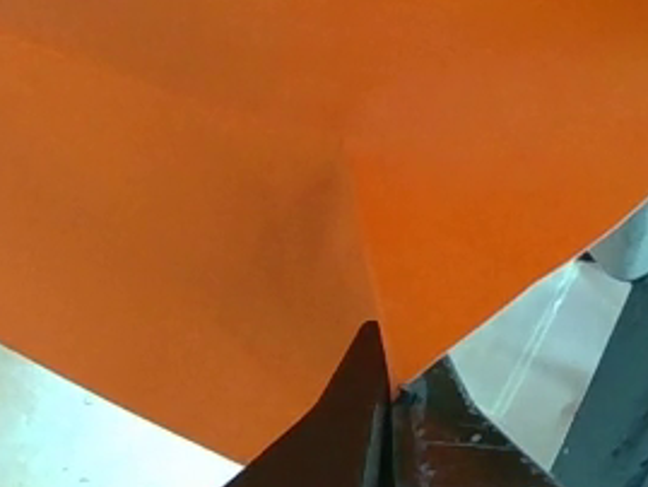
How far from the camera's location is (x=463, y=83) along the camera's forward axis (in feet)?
0.34

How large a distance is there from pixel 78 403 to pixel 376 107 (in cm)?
22.4

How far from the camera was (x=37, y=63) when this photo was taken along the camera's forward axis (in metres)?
0.12

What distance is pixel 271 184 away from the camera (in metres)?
0.12

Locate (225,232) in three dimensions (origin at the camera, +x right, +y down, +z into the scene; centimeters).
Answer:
(-1.2, -0.1, 13.0)

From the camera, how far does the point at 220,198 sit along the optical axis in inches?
4.97

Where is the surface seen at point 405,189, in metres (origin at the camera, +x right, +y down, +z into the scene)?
(0.009, -0.006, 0.114)

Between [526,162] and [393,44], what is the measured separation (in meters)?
0.02

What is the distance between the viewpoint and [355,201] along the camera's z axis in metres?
0.12

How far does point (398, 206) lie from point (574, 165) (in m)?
0.02

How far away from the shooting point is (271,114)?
0.11 m

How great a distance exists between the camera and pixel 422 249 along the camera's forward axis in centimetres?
11.7

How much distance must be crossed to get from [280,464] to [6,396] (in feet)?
0.72

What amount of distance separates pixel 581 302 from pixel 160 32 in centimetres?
35.3

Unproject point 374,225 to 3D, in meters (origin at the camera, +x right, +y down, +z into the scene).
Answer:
(0.006, -0.002, 0.117)

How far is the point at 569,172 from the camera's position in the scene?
0.11 m

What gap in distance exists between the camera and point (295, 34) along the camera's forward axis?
4.16 inches
